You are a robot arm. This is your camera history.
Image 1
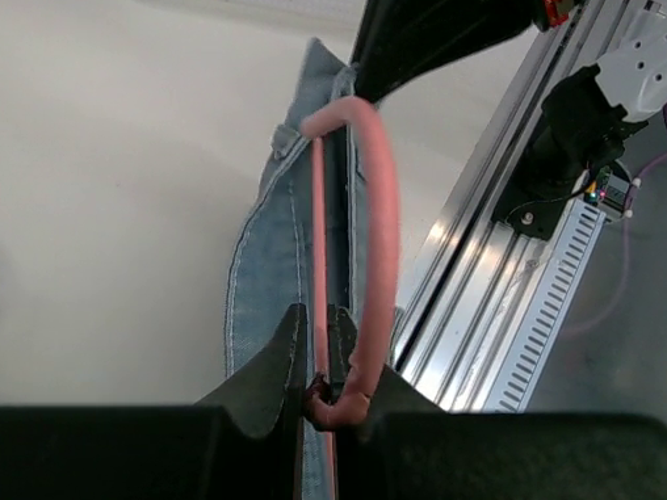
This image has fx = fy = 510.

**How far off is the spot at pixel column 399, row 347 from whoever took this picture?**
Roughly 21.3 inches

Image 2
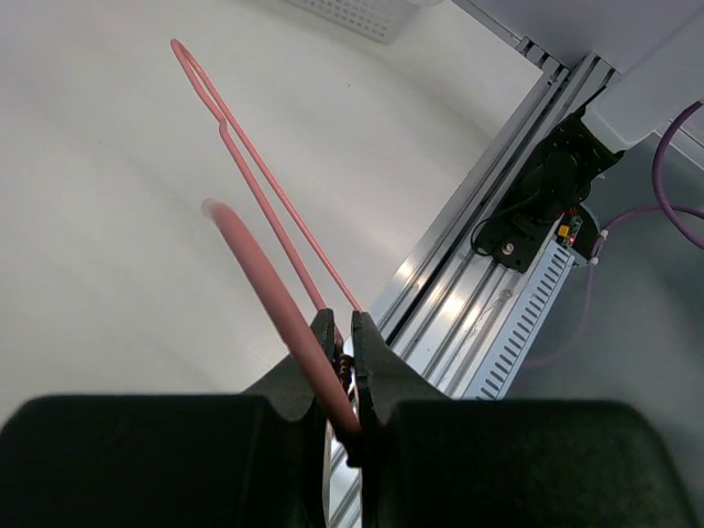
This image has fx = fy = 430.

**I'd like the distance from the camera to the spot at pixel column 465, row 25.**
Roughly 24.3 inches

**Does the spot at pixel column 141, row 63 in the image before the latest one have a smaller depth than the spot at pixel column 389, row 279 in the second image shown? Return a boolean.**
False

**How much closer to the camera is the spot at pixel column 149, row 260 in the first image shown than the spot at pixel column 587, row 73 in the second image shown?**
3.9 inches

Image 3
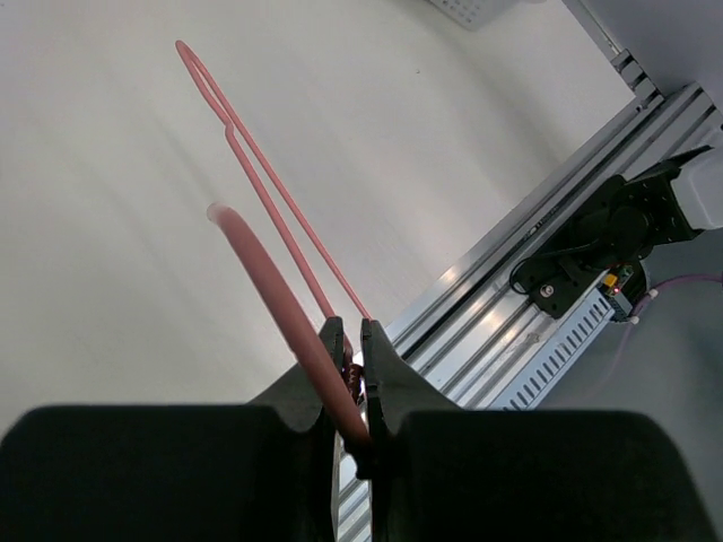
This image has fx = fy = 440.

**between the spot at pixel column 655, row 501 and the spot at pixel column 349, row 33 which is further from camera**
The spot at pixel column 349, row 33

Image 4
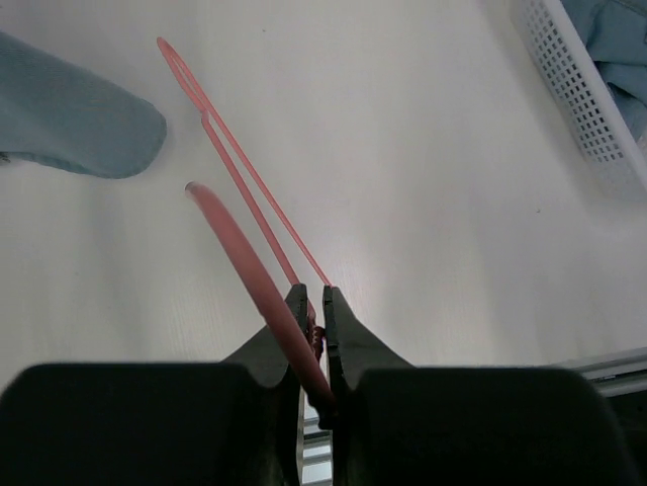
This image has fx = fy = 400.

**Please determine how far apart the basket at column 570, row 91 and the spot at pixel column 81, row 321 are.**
Roughly 23.9 inches

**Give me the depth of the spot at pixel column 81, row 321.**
Roughly 17.5 inches

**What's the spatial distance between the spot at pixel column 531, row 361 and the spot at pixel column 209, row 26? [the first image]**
Roughly 21.9 inches

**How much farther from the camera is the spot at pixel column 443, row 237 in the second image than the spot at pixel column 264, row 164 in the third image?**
3.1 inches

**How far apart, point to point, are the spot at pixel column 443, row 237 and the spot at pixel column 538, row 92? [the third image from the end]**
Roughly 11.6 inches

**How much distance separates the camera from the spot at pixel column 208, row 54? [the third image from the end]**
Roughly 19.7 inches

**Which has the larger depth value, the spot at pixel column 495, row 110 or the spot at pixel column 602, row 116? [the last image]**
The spot at pixel column 495, row 110

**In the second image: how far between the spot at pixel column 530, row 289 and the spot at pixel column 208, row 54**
Roughly 18.5 inches

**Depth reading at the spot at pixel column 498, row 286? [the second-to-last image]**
Roughly 18.7 inches

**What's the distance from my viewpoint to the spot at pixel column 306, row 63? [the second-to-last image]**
Roughly 17.9 inches

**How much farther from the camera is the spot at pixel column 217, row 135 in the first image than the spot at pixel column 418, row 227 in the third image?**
5.5 inches

